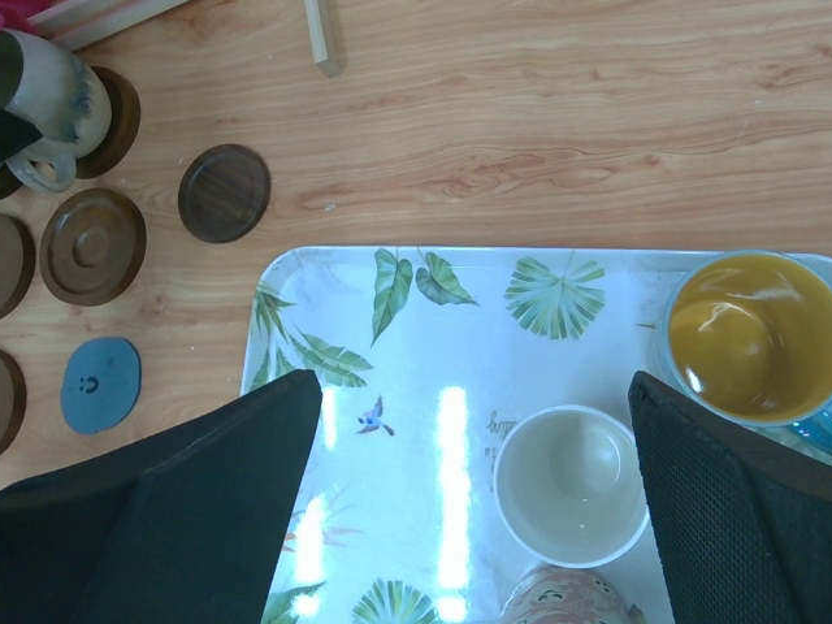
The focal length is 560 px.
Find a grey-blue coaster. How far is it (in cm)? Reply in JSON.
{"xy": [103, 377], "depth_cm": 49.1}
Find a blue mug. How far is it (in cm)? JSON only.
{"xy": [757, 337], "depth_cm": 36.0}
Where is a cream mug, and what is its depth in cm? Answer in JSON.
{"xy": [22, 72], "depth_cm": 43.7}
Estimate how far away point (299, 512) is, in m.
0.426
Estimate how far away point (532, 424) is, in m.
0.295
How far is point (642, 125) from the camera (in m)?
0.415
